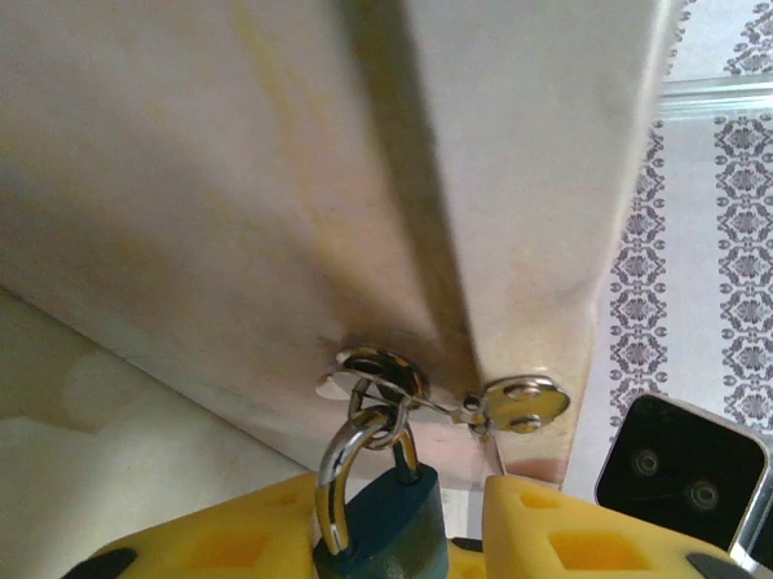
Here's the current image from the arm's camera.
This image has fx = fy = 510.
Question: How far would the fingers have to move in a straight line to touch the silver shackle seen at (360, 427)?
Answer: about 1.0 inches

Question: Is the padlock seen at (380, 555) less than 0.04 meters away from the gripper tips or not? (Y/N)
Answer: Y

